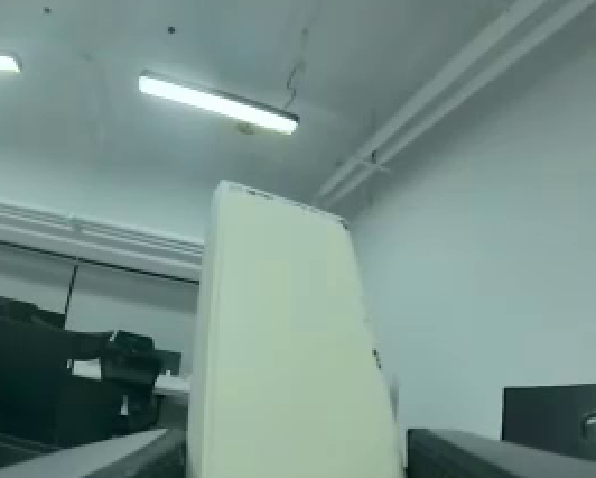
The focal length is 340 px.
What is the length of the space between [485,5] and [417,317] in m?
2.176

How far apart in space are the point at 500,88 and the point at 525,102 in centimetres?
26.8

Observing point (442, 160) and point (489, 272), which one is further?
point (442, 160)

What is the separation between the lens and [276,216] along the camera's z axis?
11.7cm

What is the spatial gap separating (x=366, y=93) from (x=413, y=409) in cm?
257.6

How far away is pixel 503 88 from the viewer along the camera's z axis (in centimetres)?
193.7

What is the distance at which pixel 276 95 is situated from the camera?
2985 mm

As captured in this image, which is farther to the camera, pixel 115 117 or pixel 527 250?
pixel 115 117

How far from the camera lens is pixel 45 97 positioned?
3.068m

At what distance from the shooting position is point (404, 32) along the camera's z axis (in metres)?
2.254

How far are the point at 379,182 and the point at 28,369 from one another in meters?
3.145

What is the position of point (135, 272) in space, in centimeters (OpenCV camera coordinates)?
(-184.3, 36.6, 358.6)

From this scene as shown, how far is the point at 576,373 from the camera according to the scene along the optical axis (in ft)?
3.793

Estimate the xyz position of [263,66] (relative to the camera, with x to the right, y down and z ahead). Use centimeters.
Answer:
(-29.4, -147.6, 271.7)

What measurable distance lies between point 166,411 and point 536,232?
367.4 centimetres

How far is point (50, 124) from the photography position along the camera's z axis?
326.7 centimetres

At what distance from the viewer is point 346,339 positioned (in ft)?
0.319

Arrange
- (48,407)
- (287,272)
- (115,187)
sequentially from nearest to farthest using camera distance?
1. (287,272)
2. (48,407)
3. (115,187)

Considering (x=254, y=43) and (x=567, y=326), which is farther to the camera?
(x=254, y=43)

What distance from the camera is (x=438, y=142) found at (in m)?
2.531

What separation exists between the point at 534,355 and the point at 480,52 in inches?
62.69

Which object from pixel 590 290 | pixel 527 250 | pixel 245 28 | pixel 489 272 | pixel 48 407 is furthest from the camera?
pixel 245 28

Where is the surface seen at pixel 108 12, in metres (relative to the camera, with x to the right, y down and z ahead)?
(-1.525, -1.864, 2.274)
